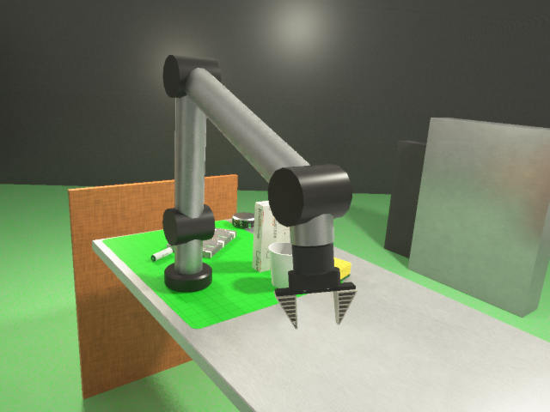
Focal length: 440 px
[request] What's the camera depth reading for the cup at 280,263?
[reply] 101 cm
[request] which one closer to camera, the point at 338,199 or the can at 243,221?
[reply] the point at 338,199
[request] How far is the point at 372,366 from where the picture was taken?
[reply] 77 cm
[request] how about the point at 311,269, is it farther than 30 cm from the camera
[reply] yes
